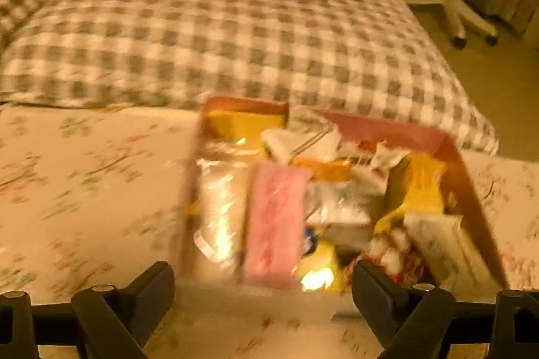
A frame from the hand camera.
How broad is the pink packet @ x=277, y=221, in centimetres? ~3.7 centimetres
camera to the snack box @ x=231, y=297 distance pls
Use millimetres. ~254 millimetres
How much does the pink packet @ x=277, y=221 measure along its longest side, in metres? ~0.083 metres
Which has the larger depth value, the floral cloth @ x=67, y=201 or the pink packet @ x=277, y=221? the floral cloth
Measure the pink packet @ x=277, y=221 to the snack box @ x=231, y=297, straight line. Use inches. ~2.3 inches
